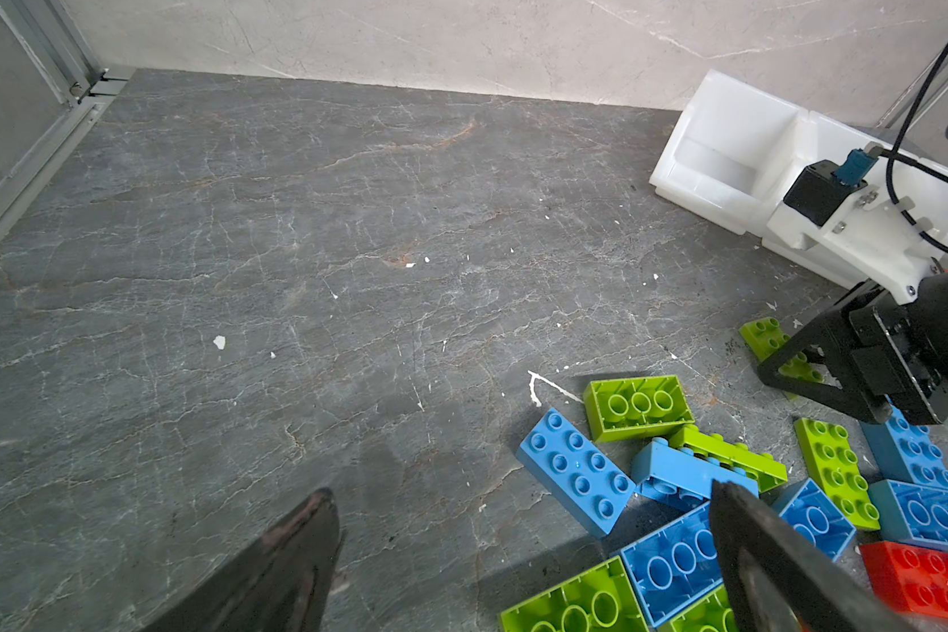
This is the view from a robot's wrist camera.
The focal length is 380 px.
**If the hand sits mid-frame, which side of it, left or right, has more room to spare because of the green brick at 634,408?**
left

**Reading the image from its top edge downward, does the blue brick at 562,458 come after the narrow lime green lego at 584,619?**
no

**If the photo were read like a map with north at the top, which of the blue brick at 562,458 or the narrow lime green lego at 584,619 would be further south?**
the narrow lime green lego

